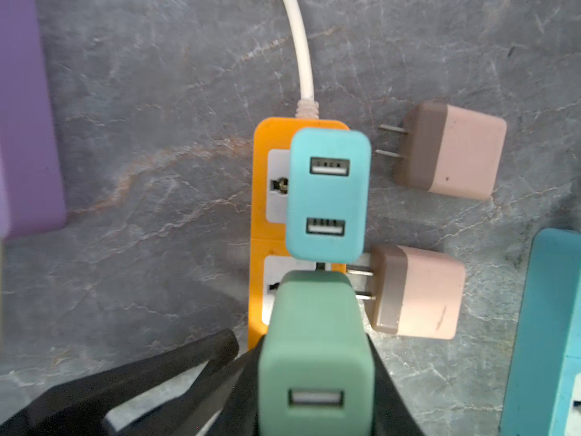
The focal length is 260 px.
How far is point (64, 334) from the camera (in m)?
0.172
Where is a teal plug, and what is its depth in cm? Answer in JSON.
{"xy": [327, 192], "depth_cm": 8.3}
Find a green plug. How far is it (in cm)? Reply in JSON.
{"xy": [314, 330], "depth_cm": 6.2}
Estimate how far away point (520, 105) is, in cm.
15.3
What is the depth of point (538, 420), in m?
0.143
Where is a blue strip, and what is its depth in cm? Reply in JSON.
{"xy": [549, 317], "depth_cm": 14.3}
